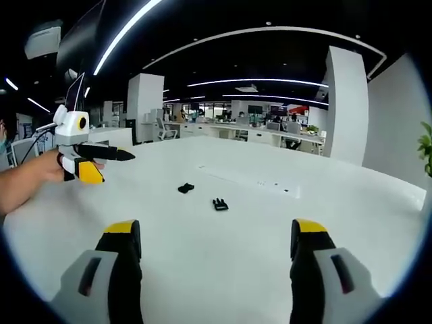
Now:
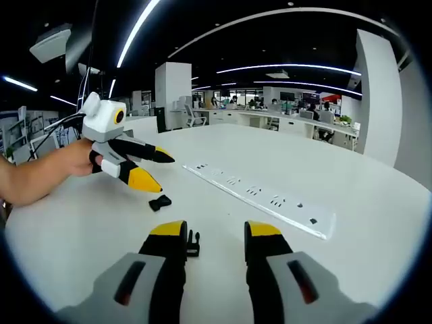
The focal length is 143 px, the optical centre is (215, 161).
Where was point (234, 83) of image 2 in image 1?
[203, 96]
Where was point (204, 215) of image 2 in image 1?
[220, 193]
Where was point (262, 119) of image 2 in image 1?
[230, 132]
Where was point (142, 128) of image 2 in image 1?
[117, 140]
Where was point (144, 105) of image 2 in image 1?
[114, 116]
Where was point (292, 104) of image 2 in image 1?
[259, 116]
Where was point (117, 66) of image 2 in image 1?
[94, 74]
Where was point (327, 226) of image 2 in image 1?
[296, 194]
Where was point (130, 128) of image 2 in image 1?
[106, 139]
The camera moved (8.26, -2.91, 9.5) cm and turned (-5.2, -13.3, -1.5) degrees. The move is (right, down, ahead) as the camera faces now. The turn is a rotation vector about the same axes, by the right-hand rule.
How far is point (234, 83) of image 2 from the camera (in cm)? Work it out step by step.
In image 1: (203, 96)
Lens distortion: too large to triangulate
Depth ≈ 460.3 cm
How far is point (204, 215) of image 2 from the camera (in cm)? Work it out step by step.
In image 1: (220, 193)
Lens distortion: small
Without the rotation = (220, 193) rotated by (5.2, 13.3, 1.5) degrees = (253, 181)
Shift in x = 253 - 204 = 49 px
Pixels from centre = 253 - 215 = 38 px
Depth = (focal length · move right - pixels from centre · move ahead) / shift = (143 · 8.26 - 38 · 9.5) / 49 = (1181.18 - 361) / 49 = 820.18 / 49 = 16.7 cm
